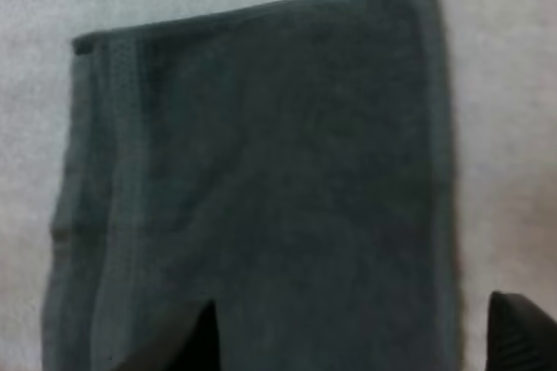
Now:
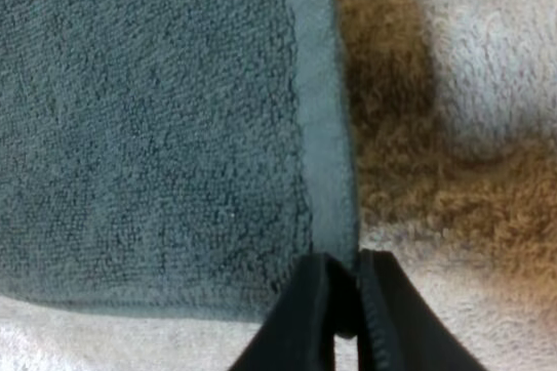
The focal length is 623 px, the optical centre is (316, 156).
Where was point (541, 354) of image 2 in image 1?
out of view
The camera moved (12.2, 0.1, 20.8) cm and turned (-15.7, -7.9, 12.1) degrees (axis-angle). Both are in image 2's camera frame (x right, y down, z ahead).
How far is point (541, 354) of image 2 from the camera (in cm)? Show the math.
In image 1: out of view, so can't triangulate
Depth by eye: about 15.4 cm
